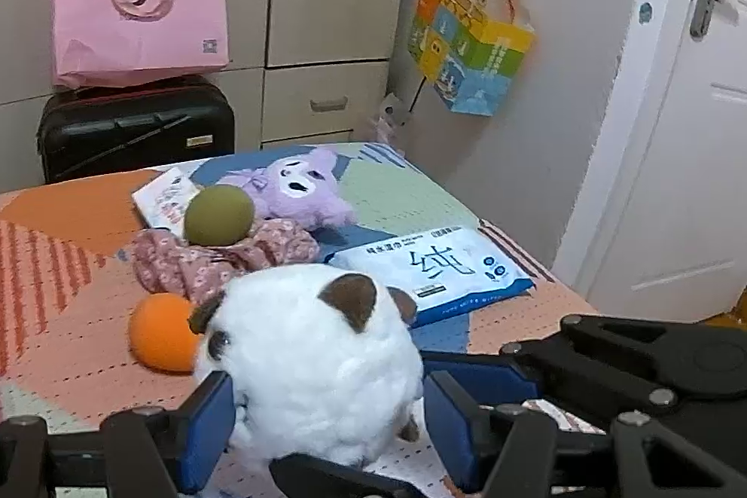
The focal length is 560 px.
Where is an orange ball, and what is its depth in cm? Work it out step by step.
Position in the image: (163, 342)
Endpoints: (163, 293), (163, 374)
Span in the image = 374 − 293 = 81 px
True span ≈ 4.3 cm
Depth = focal length × true span ÷ span in the image = 560 × 4.3 ÷ 81 = 29.7 cm
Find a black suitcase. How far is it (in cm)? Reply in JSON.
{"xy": [137, 132], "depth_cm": 90.4}
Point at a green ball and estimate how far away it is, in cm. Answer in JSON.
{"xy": [218, 215], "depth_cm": 33.0}
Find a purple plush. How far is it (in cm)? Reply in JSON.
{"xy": [294, 184], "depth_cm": 40.0}
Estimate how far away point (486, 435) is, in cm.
10.6
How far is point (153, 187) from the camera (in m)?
0.405
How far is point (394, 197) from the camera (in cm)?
47.8
